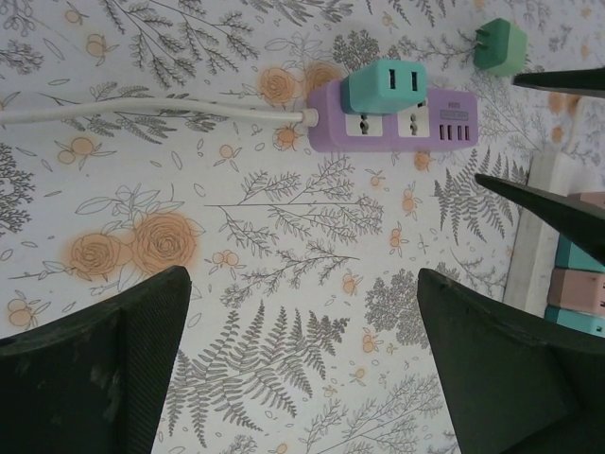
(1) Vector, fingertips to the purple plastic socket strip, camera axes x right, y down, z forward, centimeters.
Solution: (12.4, -10.8, 16.7)
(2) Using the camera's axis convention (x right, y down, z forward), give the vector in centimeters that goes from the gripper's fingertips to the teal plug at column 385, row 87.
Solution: (5.3, -10.7, 8.2)
